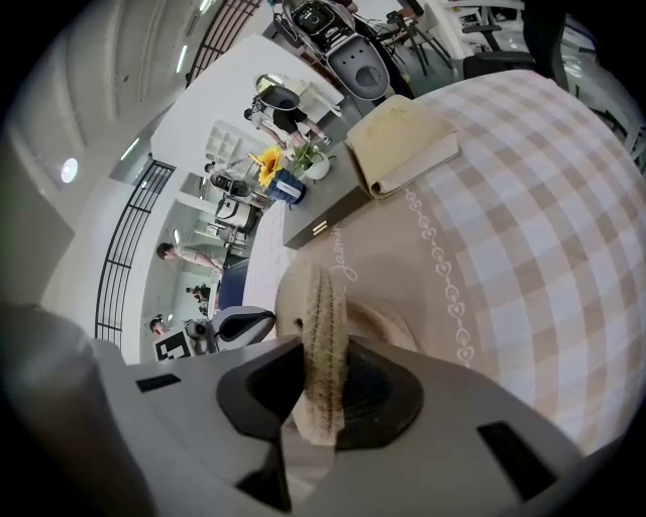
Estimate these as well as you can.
Prompt: Which one is farther, camera-wise: the grey case near <321, 220> or the book near <404, 140>? Answer in a sentence.
Response: Of the grey case near <321, 220> and the book near <404, 140>, the more remote from the camera is the grey case.

Prompt: Which one is farther, camera-wise: pixel <354, 213> or pixel <187, 298>? Answer in a sentence.
Response: Of pixel <354, 213> and pixel <187, 298>, the more remote from the camera is pixel <187, 298>.

Prompt: Which one is farther, camera-wise: pixel <345, 127> or pixel <265, 297>? Answer in a sentence.
Response: Of pixel <345, 127> and pixel <265, 297>, the more remote from the camera is pixel <345, 127>.

Prompt: Which one is farther, camera-wise: pixel <363, 147> or pixel <442, 355>? Answer in a sentence.
Response: Of pixel <363, 147> and pixel <442, 355>, the more remote from the camera is pixel <363, 147>.

Prompt: is pixel <231, 294> closer than 200 centimetres to the camera
Response: Yes.

